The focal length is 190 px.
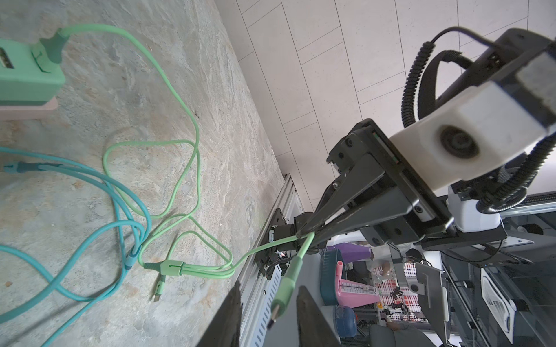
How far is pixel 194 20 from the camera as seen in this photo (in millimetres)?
438

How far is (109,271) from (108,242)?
2.8 cm

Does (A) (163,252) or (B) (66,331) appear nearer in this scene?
(B) (66,331)

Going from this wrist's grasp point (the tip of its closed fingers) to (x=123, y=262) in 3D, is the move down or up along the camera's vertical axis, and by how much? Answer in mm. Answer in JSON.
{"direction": "down", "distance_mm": 32}

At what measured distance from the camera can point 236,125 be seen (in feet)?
1.627

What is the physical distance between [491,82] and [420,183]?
76mm

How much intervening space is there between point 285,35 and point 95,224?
2.086 ft

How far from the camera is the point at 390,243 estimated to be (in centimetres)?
18.3

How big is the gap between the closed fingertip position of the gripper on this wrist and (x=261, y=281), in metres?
0.364

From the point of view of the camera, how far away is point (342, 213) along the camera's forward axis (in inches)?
6.32

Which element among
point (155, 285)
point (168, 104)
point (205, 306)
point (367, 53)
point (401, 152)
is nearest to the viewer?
point (401, 152)

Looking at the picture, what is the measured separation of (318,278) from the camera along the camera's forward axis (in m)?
0.769

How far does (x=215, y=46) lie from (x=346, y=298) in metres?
0.874

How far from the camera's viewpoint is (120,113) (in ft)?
0.814

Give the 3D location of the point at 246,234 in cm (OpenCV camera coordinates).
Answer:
(-5.2, 10.9, 42.9)

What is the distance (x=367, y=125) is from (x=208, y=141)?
302mm

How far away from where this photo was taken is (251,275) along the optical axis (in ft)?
1.325

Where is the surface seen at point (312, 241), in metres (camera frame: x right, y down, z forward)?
(0.035, 0.046, 0.159)

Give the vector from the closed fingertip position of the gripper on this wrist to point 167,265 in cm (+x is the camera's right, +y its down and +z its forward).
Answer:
(-12.6, 4.5, 14.3)

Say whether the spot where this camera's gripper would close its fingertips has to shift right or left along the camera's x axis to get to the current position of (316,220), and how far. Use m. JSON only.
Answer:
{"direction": "right", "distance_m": 0.037}

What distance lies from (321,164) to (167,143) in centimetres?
56.8

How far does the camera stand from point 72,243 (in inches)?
7.18

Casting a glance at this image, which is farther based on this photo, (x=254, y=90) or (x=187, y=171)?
(x=254, y=90)

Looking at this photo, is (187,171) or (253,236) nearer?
(187,171)

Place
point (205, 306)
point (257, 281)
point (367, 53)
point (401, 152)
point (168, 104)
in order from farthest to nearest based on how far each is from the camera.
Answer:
1. point (367, 53)
2. point (257, 281)
3. point (168, 104)
4. point (205, 306)
5. point (401, 152)

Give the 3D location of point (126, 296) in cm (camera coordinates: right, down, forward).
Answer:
(-15.6, 11.6, 21.0)

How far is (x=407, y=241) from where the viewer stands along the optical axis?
0.556ft
